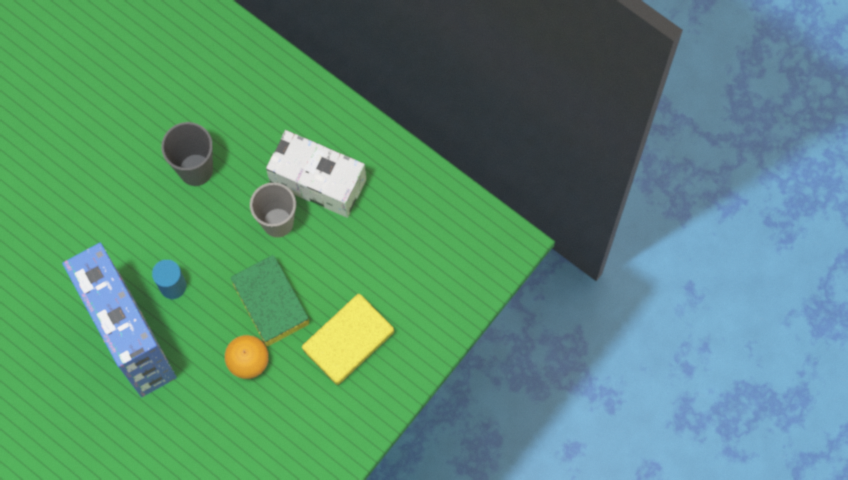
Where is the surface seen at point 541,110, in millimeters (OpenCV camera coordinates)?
(187, -206, 3050)

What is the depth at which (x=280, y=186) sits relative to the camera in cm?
276.7

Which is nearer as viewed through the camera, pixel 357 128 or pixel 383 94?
pixel 357 128

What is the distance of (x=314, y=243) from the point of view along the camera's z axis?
2838 mm

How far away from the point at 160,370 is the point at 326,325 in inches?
9.81

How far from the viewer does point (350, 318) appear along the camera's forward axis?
2777 millimetres

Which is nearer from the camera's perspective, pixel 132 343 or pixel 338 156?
pixel 132 343

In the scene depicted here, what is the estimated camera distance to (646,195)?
145.51 inches

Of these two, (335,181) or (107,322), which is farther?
(335,181)

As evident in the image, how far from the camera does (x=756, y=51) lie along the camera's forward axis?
377.7 centimetres

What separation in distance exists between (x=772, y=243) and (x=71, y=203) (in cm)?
144.2

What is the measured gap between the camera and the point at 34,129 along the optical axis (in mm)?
2889

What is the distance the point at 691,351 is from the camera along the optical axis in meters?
3.611

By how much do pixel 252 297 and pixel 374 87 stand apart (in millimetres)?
898

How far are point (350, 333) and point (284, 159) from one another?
0.890 feet

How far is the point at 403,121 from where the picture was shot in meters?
3.641

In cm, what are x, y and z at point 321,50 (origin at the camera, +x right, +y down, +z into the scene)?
(-19.3, -35.8, 362.2)

